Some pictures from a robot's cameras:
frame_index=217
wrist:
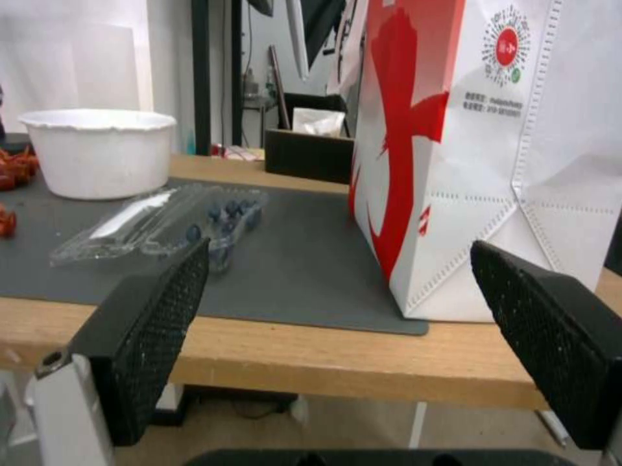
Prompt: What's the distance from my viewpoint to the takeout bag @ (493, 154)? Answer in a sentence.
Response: Measured from the camera, the takeout bag @ (493, 154) is 26.8 centimeters away.

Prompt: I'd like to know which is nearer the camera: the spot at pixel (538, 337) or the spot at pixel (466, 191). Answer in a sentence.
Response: Comparing the spot at pixel (538, 337) and the spot at pixel (466, 191), the smaller distance from the camera belongs to the spot at pixel (538, 337).

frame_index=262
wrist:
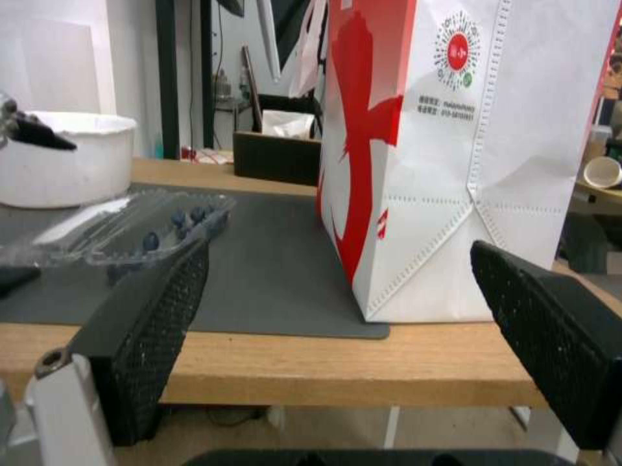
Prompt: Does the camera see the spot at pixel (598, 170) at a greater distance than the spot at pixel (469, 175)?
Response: Yep

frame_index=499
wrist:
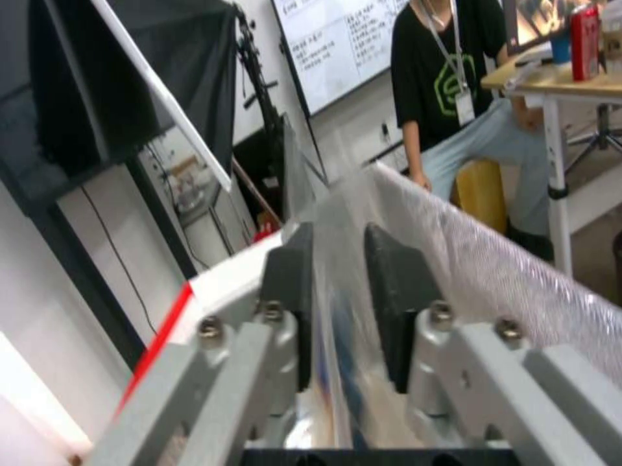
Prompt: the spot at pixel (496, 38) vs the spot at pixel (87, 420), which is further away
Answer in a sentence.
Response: Between the spot at pixel (496, 38) and the spot at pixel (87, 420), the object deeper in the scene is the spot at pixel (496, 38).

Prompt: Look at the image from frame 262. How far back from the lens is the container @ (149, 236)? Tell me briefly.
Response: The depth of the container @ (149, 236) is 39.1 centimeters.

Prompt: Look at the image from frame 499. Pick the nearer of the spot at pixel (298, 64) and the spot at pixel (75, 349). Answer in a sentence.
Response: Comparing the spot at pixel (298, 64) with the spot at pixel (75, 349), the nearer to the camera is the spot at pixel (75, 349).

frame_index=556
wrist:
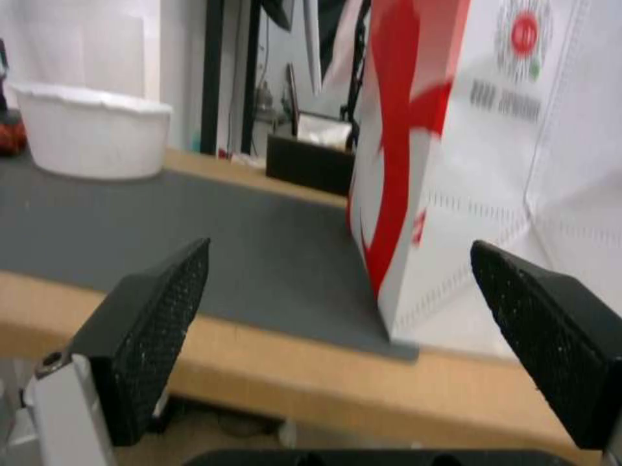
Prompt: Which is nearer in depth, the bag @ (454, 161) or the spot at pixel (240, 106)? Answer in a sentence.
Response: Between the bag @ (454, 161) and the spot at pixel (240, 106), the one more in the foreground is the bag @ (454, 161).

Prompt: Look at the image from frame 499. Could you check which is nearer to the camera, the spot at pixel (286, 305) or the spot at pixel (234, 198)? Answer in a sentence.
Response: Comparing how far the spot at pixel (286, 305) and the spot at pixel (234, 198) are from the camera, the nearer is the spot at pixel (286, 305).

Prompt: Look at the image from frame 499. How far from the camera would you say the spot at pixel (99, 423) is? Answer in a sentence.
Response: Along the camera's viewing axis, the spot at pixel (99, 423) is 75.1 centimeters out.

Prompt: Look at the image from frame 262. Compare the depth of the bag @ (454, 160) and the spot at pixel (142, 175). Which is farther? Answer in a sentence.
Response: Looking at the bag @ (454, 160) and the spot at pixel (142, 175), the one further back is the spot at pixel (142, 175).

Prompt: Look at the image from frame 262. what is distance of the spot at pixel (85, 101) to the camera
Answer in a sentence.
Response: The spot at pixel (85, 101) lies at roughly 74.1 centimeters from the camera.

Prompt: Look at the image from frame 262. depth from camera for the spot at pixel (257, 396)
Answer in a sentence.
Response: Along the camera's viewing axis, the spot at pixel (257, 396) is 24.2 centimeters out.

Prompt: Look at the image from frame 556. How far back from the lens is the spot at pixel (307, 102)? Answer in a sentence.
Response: The spot at pixel (307, 102) has a depth from the camera of 270.5 centimeters.

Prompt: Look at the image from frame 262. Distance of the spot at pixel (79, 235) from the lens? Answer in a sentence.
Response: The range from the camera to the spot at pixel (79, 235) is 39.9 centimeters.

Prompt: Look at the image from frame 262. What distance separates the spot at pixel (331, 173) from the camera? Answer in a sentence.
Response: The camera depth at the spot at pixel (331, 173) is 39.3 centimeters.

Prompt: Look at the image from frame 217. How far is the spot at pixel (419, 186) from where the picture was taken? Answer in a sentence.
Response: Measured from the camera, the spot at pixel (419, 186) is 27.6 centimeters away.

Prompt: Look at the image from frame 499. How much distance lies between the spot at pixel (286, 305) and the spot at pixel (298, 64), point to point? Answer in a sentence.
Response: The distance from the spot at pixel (286, 305) to the spot at pixel (298, 64) is 223.0 centimeters.

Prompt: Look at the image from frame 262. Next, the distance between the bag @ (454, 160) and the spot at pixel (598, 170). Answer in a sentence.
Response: A straight line from the bag @ (454, 160) to the spot at pixel (598, 170) would be 111.9 centimeters long.

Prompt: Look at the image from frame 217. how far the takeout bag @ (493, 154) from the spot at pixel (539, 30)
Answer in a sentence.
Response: Taking depth into account, the takeout bag @ (493, 154) and the spot at pixel (539, 30) are 7.8 centimeters apart.

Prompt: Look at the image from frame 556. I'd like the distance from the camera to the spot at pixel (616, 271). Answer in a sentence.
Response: The range from the camera to the spot at pixel (616, 271) is 24.6 centimeters.

